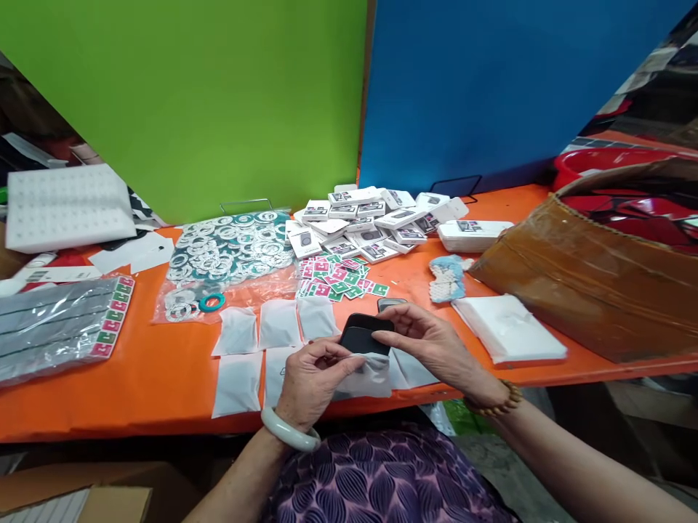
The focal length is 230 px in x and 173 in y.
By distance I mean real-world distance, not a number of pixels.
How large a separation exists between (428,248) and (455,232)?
0.08 m

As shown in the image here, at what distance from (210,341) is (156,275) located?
30.1cm

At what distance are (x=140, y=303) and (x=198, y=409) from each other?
33.4 centimetres

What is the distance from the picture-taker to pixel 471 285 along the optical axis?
53.4 cm

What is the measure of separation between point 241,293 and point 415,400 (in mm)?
403

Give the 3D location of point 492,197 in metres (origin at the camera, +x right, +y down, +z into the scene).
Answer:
(0.445, -0.269, 0.843)

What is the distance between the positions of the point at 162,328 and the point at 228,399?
0.23m

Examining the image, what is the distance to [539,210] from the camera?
0.38 m

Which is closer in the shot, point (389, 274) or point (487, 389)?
point (487, 389)

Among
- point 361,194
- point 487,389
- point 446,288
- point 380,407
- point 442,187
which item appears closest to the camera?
point 487,389

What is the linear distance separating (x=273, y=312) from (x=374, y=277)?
9.47 inches

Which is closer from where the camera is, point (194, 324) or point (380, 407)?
point (380, 407)

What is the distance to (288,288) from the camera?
1.579 ft

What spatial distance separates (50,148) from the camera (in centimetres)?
126.8

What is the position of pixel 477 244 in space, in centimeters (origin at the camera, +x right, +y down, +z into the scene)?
(27.3, -4.9, 56.8)

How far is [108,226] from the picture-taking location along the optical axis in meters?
0.56

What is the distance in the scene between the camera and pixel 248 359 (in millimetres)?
371

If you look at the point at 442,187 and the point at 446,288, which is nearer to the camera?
the point at 446,288

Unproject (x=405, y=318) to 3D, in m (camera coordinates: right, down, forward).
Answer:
(0.068, 0.095, 0.305)

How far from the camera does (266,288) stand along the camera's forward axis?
1.598 feet

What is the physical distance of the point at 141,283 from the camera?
49.3 cm

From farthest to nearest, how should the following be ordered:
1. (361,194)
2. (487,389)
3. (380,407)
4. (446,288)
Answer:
(361,194) > (446,288) > (380,407) > (487,389)

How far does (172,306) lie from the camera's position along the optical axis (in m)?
0.45
